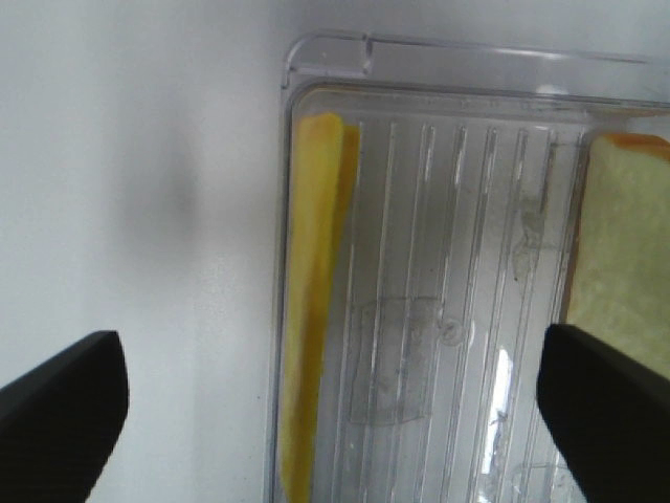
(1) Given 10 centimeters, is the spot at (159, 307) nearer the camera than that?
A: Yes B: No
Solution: B
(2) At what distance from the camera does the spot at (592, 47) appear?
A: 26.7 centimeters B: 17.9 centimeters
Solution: B
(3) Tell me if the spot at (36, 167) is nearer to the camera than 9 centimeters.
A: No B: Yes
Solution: A
